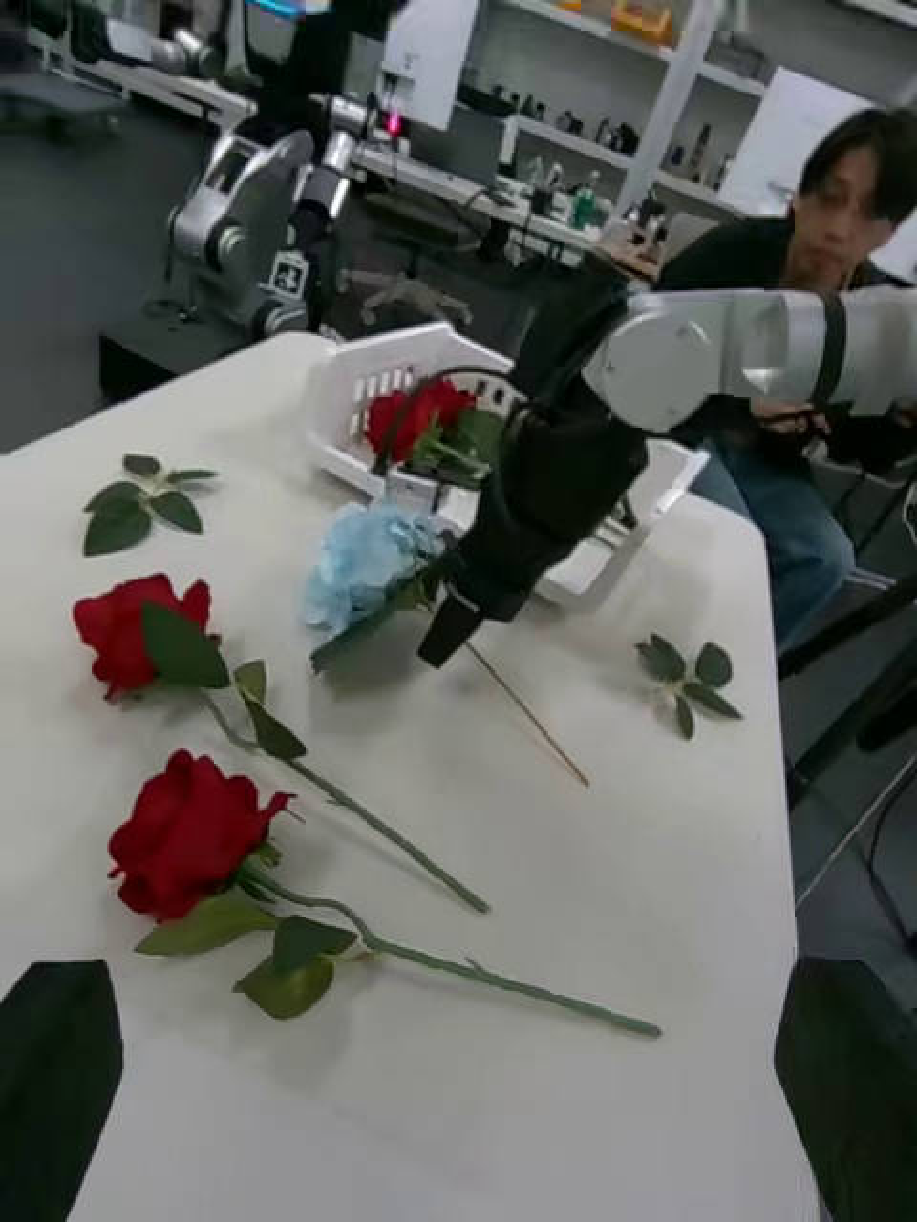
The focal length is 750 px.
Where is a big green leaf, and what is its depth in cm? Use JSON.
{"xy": [180, 652], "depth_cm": 45.0}
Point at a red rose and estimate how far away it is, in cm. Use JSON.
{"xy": [186, 833], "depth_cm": 35.7}
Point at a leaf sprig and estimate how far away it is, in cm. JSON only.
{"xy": [123, 516], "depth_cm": 62.4}
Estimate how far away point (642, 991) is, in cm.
43.5
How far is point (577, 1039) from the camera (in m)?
0.402
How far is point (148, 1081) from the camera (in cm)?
33.1
